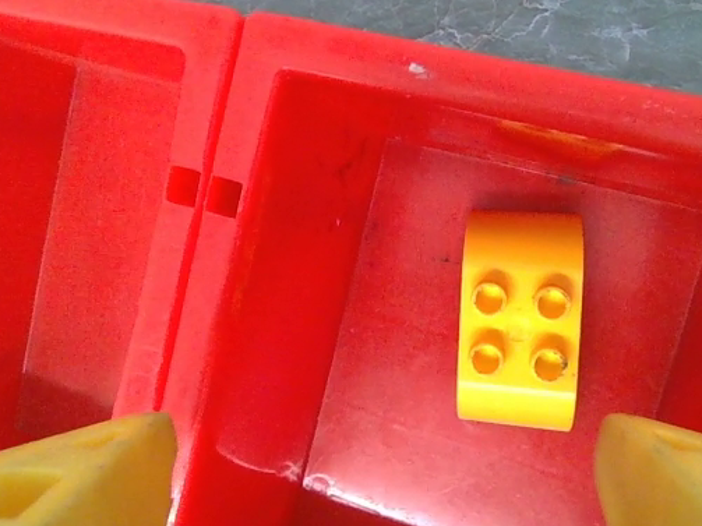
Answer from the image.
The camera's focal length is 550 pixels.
<question>If the robot turns its camera a little to the right, does the orange lego seen at column 522, row 264 move toward the middle of the view?</question>
<answer>Yes</answer>
<question>Which side of the image is free of the orange lego seen at column 522, row 264, left or right?</question>
<answer>Left</answer>
